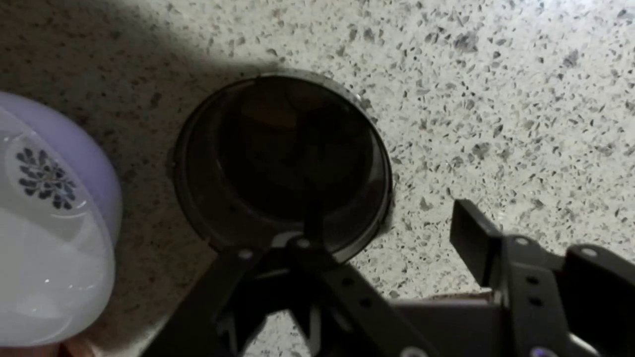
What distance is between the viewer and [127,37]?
7.44 inches

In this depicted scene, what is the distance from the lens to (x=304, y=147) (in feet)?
0.679

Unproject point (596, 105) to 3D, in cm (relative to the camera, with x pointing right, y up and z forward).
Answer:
(14.2, 3.8, 18.7)

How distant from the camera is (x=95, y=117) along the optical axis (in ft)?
0.683

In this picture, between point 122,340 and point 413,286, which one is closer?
point 413,286

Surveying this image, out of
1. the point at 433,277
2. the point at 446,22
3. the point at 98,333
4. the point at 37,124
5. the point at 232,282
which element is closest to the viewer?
the point at 232,282

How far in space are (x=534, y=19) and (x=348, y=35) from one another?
8.8 cm

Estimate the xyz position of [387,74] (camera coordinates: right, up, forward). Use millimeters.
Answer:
(35, 54, 189)

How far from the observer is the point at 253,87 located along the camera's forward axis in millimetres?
195

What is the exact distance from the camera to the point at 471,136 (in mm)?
199

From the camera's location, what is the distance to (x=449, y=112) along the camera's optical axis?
0.639ft

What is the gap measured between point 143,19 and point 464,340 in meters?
0.198

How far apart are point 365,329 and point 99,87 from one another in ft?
0.651

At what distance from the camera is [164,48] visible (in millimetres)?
190

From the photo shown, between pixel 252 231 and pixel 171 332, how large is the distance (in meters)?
0.140

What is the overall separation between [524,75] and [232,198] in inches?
6.85

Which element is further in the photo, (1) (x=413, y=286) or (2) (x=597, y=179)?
(1) (x=413, y=286)

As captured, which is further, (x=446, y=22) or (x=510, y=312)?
(x=446, y=22)

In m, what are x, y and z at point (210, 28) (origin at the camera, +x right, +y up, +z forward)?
(-0.056, 0.077, 0.185)

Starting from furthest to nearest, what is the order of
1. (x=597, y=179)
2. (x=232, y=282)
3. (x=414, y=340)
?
(x=597, y=179) > (x=232, y=282) > (x=414, y=340)

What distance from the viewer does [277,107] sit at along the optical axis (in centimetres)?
19.9

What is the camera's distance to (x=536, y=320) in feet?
0.259

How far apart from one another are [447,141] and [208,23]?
0.461 ft
